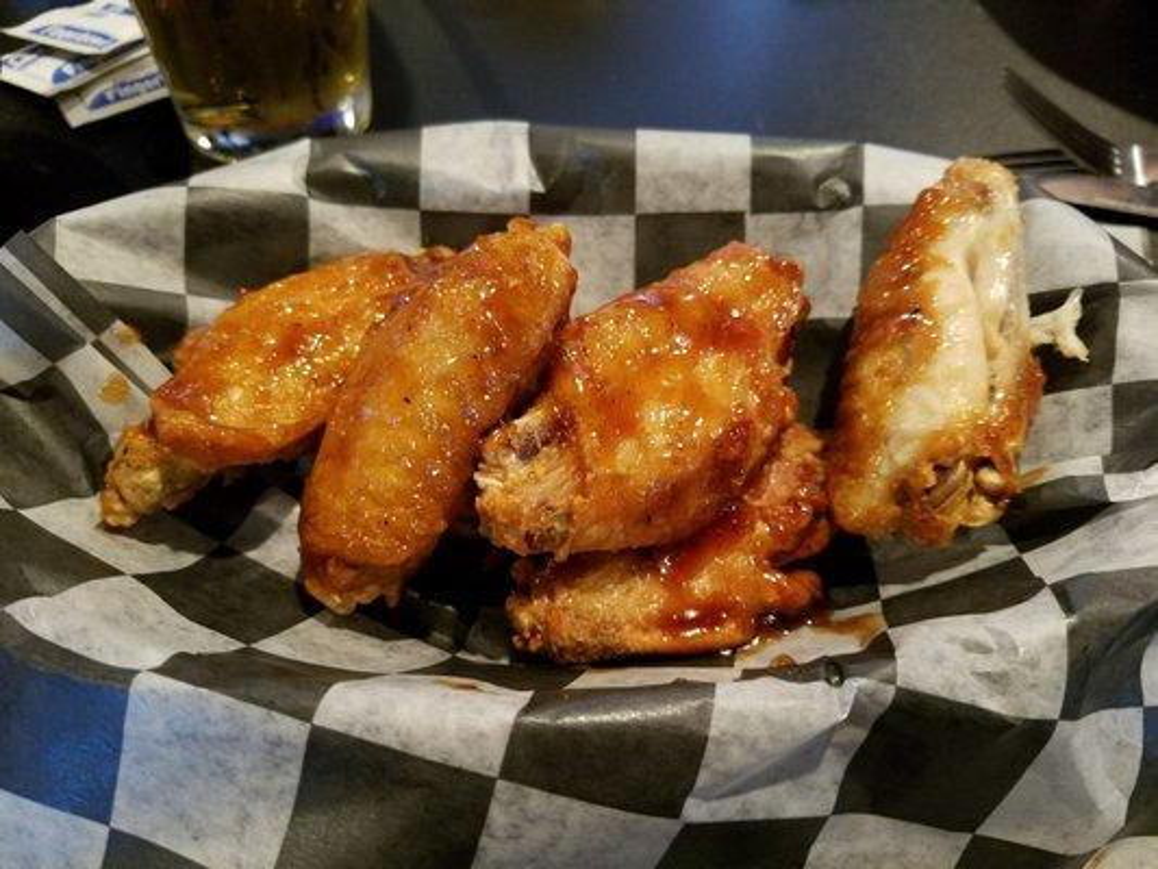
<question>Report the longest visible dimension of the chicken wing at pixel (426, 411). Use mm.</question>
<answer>93</answer>
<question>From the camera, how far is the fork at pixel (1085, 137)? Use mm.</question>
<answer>485</answer>
